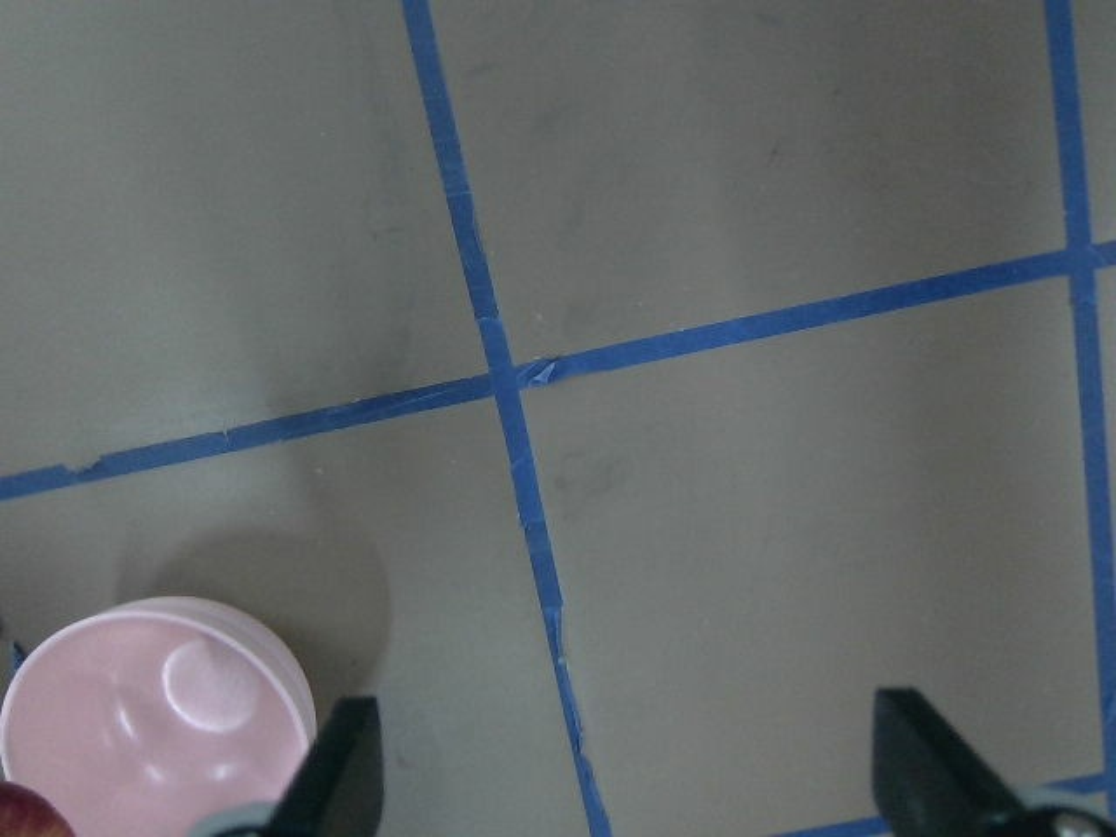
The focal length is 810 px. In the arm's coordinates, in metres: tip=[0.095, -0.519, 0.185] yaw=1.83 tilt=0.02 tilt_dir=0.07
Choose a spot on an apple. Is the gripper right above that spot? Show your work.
Apple: at (37, 811)
Spot straight below the gripper: (595, 501)
Gap right in the picture ≈ -0.166 m
Gap up in the picture ≈ -0.061 m
Picture right, in the arm's axes = (cos(yaw), sin(yaw)) = (cos(1.83), sin(1.83)) = (-0.256, 0.967)
Picture up, in the arm's axes = (-sin(yaw), cos(yaw)) = (-0.967, -0.256)
Move = gap right × picture right + gap up × picture up = -0.166 × (-0.256, 0.967) + (-0.061) × (-0.967, -0.256) = (0.101, -0.145) m
New position = tip + move = (0.095, -0.519) + (0.101, -0.145) = (0.196, -0.664) m
Distance to move = √(0.101² + (-0.145)²) = 0.177 m
Lined up (within 0.02 m)? 0.177 ≥ 0.02, so no
